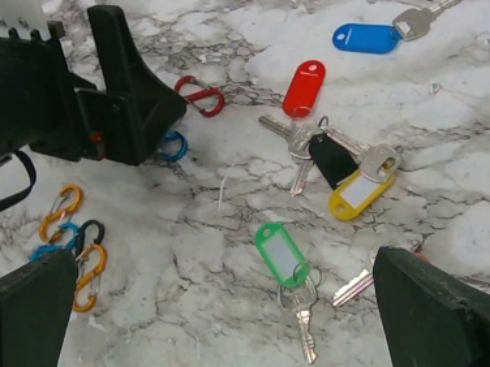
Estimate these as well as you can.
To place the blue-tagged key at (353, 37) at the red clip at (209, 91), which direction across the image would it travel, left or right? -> Left.
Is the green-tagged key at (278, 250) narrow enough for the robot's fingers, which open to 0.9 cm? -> No.
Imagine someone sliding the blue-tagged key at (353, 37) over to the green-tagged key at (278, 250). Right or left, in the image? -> Left.
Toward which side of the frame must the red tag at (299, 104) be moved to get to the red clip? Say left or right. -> Left.
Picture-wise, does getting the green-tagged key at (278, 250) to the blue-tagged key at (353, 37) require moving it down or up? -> Up.
